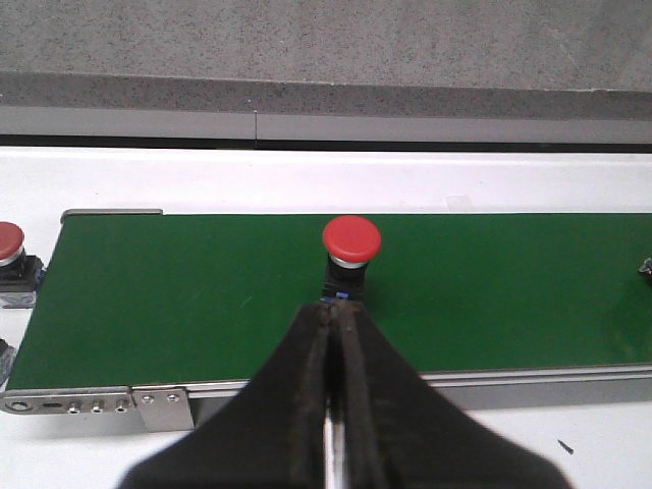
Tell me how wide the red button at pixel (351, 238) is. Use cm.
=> 3.9 cm
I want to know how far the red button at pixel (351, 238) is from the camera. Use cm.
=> 33.8 cm
